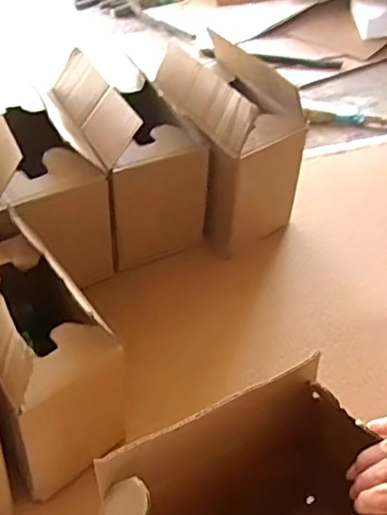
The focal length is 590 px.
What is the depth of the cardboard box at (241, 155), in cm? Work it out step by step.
Endpoints: (208, 30), (277, 231)
Physical size ≈ 29.9 cm
Size in pixels = √((277 - 208)² + (231 - 30)²) = 213 px
Depth = focal length · physical size / size in pixels = 590 · 29.9 / 213 = 82.8 cm
